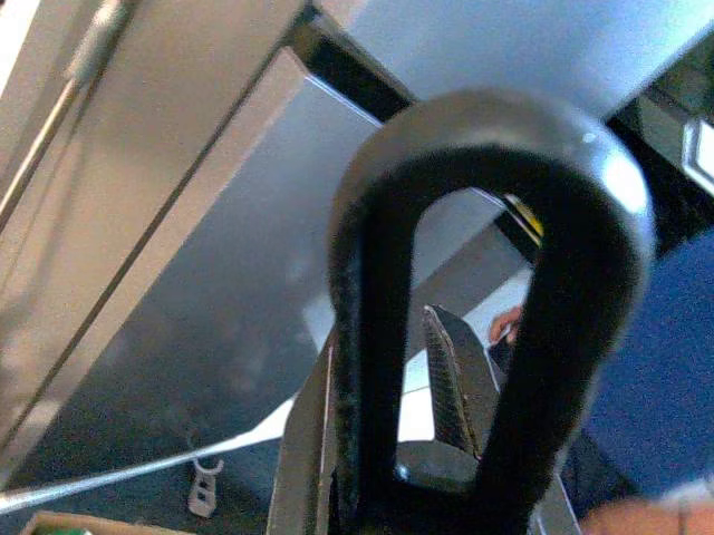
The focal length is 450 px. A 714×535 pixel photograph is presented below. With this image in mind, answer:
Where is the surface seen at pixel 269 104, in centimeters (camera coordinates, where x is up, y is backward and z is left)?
(13.0, -37.1, 7.2)

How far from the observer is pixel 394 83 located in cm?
42.4

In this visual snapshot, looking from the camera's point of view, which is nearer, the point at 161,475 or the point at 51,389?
the point at 51,389

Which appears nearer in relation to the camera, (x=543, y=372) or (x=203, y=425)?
(x=543, y=372)

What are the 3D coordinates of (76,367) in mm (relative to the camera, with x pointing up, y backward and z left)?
(-127, -542, 337)

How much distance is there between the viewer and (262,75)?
35.7 centimetres

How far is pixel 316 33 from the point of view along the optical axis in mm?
358

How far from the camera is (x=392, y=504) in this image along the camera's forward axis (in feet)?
0.205

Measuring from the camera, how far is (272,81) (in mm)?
359

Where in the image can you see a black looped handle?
[490,279]

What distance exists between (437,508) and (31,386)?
0.738 m

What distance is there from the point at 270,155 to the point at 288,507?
0.376 meters

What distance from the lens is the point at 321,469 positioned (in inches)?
2.61

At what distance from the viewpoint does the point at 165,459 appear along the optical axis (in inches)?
35.82

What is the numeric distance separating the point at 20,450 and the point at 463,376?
0.778 meters

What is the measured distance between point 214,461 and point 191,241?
759 millimetres

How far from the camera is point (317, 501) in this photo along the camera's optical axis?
2.43 inches

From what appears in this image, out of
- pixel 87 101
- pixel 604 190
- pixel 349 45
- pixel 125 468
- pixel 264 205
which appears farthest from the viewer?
pixel 125 468
